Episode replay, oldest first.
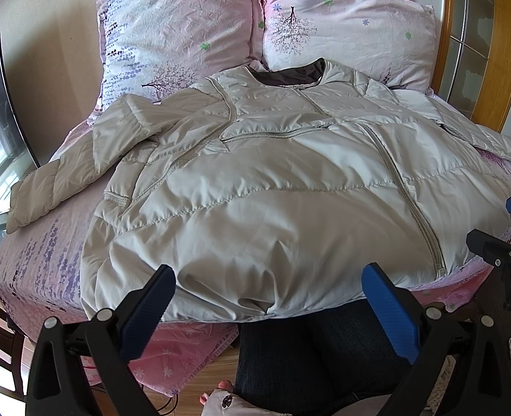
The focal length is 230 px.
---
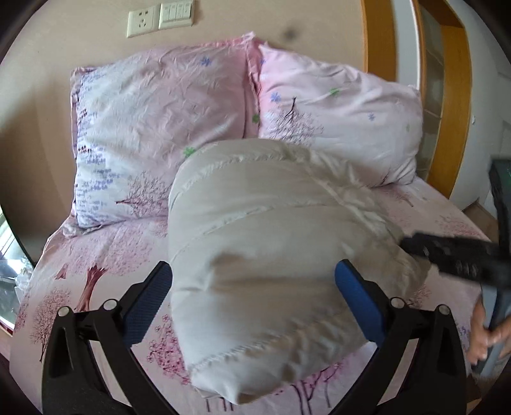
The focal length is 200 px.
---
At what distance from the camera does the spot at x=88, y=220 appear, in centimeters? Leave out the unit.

31.2

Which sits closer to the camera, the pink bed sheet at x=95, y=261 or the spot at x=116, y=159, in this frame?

pink bed sheet at x=95, y=261

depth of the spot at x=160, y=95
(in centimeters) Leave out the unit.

29.7

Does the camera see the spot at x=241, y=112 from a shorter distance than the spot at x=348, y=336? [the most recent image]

No.

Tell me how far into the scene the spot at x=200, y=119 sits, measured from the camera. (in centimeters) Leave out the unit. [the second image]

33.7

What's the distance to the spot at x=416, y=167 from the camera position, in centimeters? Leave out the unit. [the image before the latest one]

20.1

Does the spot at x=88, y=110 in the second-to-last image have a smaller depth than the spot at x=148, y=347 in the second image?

No.

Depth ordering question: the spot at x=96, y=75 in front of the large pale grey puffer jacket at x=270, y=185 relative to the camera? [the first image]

No.

